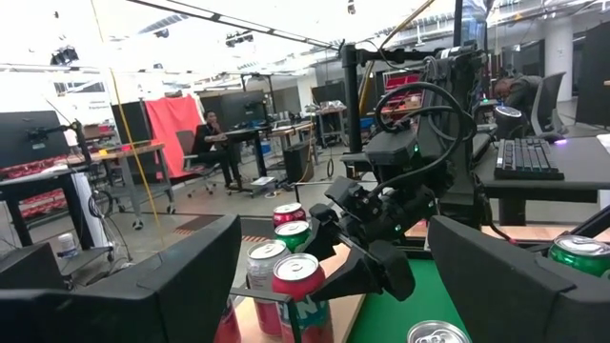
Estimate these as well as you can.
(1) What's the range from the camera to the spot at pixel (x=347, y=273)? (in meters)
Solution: 0.340 m.
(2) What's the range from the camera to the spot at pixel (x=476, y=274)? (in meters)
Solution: 0.080 m.
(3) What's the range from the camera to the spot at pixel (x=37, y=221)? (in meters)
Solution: 3.896 m.
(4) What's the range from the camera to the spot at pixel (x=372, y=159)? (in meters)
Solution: 0.384 m.
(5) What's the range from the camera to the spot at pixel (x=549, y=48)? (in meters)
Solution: 4.499 m.
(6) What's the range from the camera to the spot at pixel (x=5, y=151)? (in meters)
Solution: 2.323 m.
